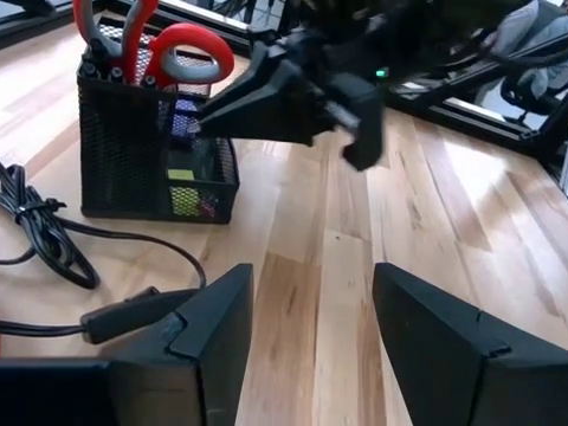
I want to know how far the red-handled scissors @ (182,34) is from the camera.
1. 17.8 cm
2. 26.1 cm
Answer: 1. 17.8 cm
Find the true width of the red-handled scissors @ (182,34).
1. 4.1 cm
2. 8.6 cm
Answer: 1. 4.1 cm
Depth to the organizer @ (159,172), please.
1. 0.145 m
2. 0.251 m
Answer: 2. 0.251 m
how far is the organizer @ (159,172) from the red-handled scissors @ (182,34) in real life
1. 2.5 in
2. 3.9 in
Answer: 2. 3.9 in
